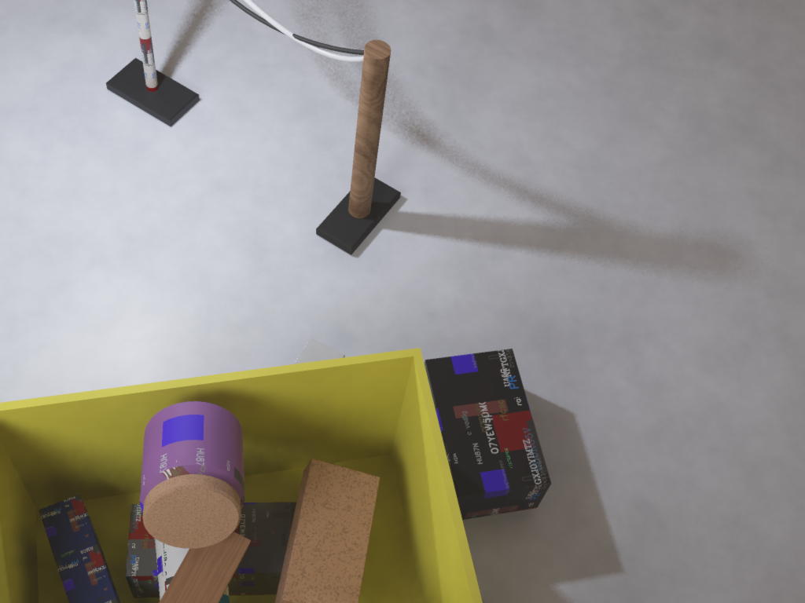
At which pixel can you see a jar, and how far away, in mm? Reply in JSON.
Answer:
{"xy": [192, 475], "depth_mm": 825}

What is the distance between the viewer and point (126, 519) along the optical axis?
3.471 feet

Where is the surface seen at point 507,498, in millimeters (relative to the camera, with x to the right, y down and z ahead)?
(107, 201, 1068)

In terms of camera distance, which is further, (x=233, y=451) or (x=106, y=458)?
(x=106, y=458)

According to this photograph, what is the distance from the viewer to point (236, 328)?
1.190m

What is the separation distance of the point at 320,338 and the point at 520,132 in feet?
1.357

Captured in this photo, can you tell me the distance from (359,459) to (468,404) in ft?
0.434

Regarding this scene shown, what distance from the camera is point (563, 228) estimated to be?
131.4cm

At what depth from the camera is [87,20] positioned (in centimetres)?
141.8

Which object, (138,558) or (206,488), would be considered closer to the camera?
(206,488)

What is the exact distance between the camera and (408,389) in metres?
0.986

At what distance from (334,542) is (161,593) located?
0.517 feet

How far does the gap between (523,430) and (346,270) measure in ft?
0.998

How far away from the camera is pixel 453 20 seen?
149.1 centimetres

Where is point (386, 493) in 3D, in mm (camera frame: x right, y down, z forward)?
(-17, 201, 1101)

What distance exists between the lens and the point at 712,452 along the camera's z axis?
117.0cm

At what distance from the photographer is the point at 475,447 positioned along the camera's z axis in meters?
1.067

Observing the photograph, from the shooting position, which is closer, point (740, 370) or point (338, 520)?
point (338, 520)
